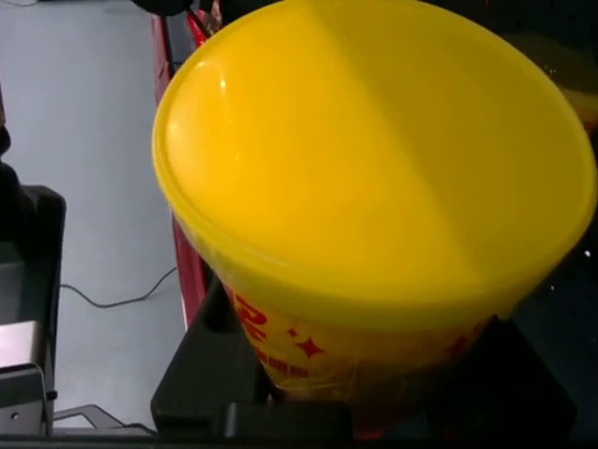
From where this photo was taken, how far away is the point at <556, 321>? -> From the lens, the point at <556, 321> is about 13.3 in away.
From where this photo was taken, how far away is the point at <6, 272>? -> From the lens, the point at <6, 272> is about 20.3 in away.
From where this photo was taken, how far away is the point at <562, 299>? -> From the lens, the point at <562, 299> is about 13.4 in away.
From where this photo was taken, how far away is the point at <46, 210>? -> From the lens, the point at <46, 210> is about 22.7 in away.
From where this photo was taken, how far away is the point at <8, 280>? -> From the lens, the point at <8, 280> is about 20.1 in away.
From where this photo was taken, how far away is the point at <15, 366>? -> From the lens, the point at <15, 366> is about 17.7 in away.
